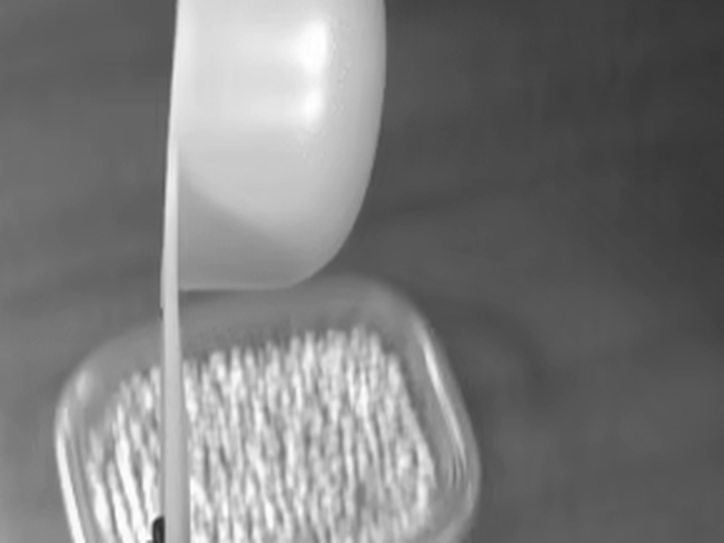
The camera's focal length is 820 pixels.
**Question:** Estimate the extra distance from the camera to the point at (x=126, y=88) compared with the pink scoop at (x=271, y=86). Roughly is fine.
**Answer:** roughly 340 millimetres

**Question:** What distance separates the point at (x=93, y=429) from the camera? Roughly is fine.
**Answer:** roughly 324 millimetres

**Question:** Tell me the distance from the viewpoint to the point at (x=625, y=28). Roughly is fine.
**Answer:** roughly 466 millimetres

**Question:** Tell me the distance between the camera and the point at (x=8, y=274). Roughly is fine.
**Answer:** roughly 404 millimetres

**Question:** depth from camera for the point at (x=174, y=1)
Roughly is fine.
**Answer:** roughly 461 millimetres

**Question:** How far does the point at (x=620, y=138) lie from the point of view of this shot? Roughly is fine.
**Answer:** roughly 445 millimetres

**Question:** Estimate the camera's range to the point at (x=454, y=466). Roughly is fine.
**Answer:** roughly 319 millimetres

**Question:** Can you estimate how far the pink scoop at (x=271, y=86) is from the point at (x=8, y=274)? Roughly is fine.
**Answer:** roughly 349 millimetres

